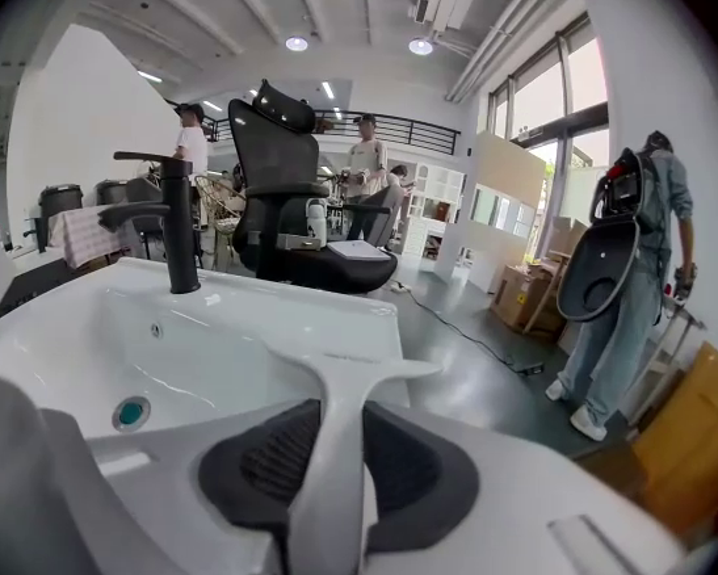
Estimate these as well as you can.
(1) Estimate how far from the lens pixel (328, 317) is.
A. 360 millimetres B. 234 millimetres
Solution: B. 234 millimetres
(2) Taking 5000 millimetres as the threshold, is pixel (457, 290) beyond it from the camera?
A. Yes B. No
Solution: B. No
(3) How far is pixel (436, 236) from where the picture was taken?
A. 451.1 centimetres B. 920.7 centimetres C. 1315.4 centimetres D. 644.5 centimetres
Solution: A. 451.1 centimetres
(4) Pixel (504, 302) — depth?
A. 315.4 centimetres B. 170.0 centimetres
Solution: B. 170.0 centimetres
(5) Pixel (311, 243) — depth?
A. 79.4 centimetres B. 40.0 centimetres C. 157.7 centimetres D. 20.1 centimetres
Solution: A. 79.4 centimetres
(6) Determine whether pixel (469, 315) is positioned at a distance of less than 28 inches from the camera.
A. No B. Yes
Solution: A. No
